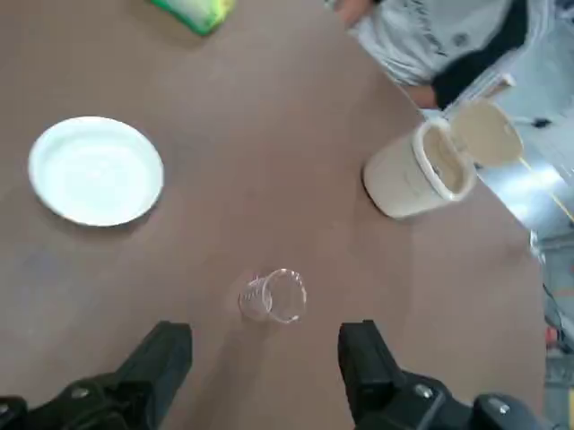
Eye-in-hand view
Checking: how far is the white bowl seen at (95, 171) from my camera right now? [metres] Return JSON.
=> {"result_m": 0.36}
Let me know the depth of the spot at (552, 216). [metres] Return JSON.
=> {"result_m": 2.58}
Which is farther out, the spot at (553, 75) or the spot at (527, 184)? Return JSON.
=> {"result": "spot at (527, 184)"}
how far apart the spot at (370, 230) and the white bowl seen at (95, 171)
[metres] Return JSON.
=> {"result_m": 0.42}
How far is it from the spot at (552, 138) over to the spot at (241, 70)? [metres] Return JSON.
=> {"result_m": 2.50}
If I'm looking through this camera, how far away is the spot at (552, 138)? [metres] Return JSON.
=> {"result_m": 2.26}
quick q: the spot at (86, 159) under 0.8 m from the cam? Return JSON.
=> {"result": true}
i need the depth for the spot at (241, 70)
[metres] Return JSON.
=> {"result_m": 0.55}
